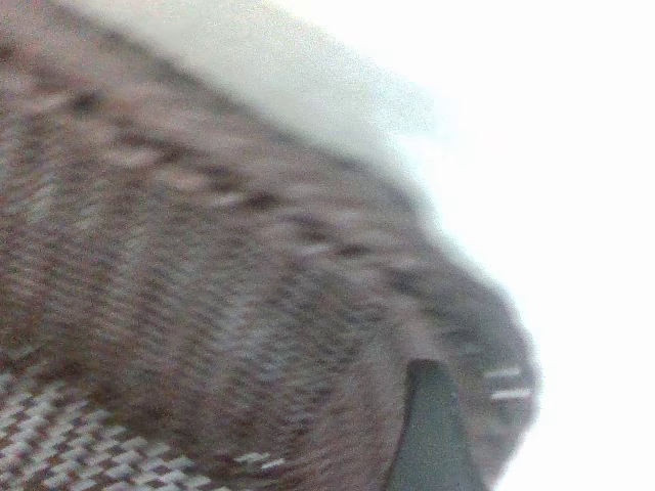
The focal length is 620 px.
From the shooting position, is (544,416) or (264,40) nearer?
(264,40)

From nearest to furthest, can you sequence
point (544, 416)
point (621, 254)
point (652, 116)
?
point (652, 116) → point (621, 254) → point (544, 416)

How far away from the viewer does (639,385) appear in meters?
0.24

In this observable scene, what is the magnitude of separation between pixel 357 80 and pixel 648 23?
0.300 feet

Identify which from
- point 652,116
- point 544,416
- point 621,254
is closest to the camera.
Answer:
point 652,116

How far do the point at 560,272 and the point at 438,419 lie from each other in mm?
147

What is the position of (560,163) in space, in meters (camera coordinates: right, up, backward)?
(0.081, 0.030, -0.214)

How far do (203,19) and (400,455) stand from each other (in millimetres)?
180

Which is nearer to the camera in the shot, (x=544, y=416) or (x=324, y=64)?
(x=324, y=64)

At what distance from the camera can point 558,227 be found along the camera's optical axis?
223 mm

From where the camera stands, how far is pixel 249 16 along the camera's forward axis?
0.717ft

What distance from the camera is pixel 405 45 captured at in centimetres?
20.9

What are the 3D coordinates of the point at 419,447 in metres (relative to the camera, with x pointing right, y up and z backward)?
(0.015, -0.030, -0.094)

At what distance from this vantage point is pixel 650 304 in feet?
0.74

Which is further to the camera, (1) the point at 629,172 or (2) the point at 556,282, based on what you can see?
(2) the point at 556,282

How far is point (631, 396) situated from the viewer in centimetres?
24.2

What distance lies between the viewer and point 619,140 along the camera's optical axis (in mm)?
207

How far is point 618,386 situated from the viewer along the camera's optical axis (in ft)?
0.79

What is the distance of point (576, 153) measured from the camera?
0.695ft

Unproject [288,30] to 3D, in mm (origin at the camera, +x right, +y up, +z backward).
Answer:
(-12, 76, -217)

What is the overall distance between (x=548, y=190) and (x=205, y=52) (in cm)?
13.2

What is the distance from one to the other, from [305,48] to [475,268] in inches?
4.01

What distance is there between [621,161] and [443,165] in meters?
0.06
